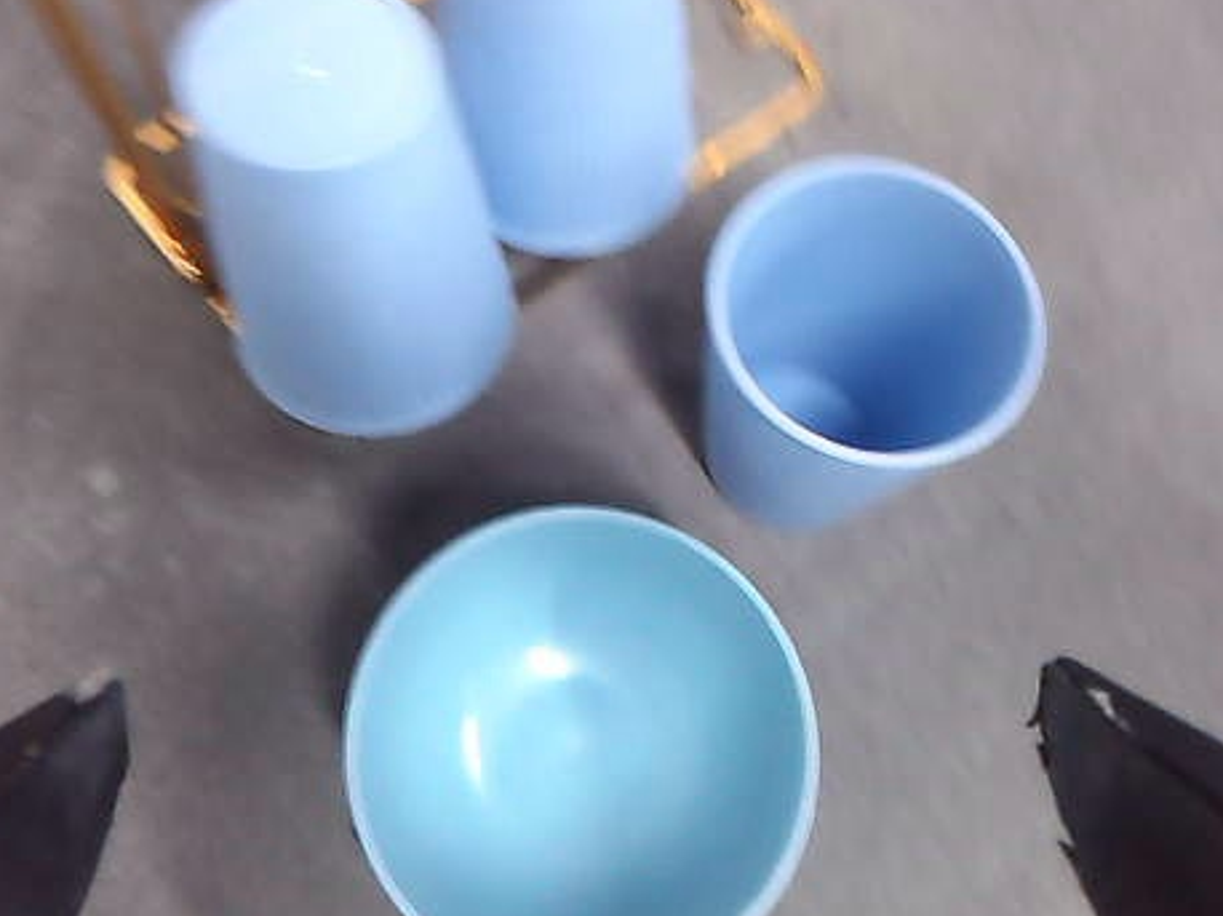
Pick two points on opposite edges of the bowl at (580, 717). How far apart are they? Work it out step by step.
Actual size ≈ 12.0 cm
Edge pixels: (345, 755), (818, 755)
Apparent size = 818 − 345 = 473 px
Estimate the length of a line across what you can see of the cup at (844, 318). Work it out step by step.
Actual size ≈ 8.6 cm
Edge pixels: (775, 176), (920, 473)
Apparent size = √((920 − 775)² + (473 − 176)²) = 331 px
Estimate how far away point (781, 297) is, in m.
0.369
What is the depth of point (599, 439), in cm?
40.2
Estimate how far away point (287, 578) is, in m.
0.380
